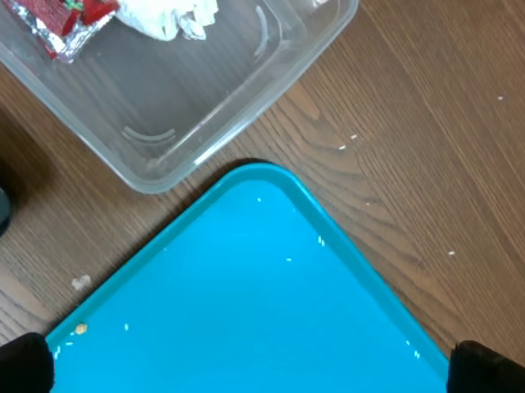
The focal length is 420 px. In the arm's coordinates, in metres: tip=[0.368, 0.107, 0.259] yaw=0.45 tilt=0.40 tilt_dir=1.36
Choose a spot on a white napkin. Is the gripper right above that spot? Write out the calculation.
White napkin: pixel (168, 3)
Going straight down, the gripper lands at: (171, 207)
Error right in the image: about -0.002 m
Error up in the image: about 0.144 m
Image right, in the arm's axes = (cos(yaw), sin(yaw)) = (cos(0.45), sin(0.45)) = (0.900, 0.435)
Image up, in the arm's axes = (-sin(yaw), cos(yaw)) = (-0.435, 0.900)
Move = error right * image right + error up * image up = -0.002 * (0.900, 0.435) + 0.144 * (-0.435, 0.900) = (-0.064, 0.129) m
New position = tip + move = (0.368, 0.107) + (-0.064, 0.129) = (0.304, 0.236) m
Distance to move = sqrt((-0.064)^2 + 0.129^2) = 0.144 m
Lined up (within 0.02 m)? 0.144 >= 0.02, so no
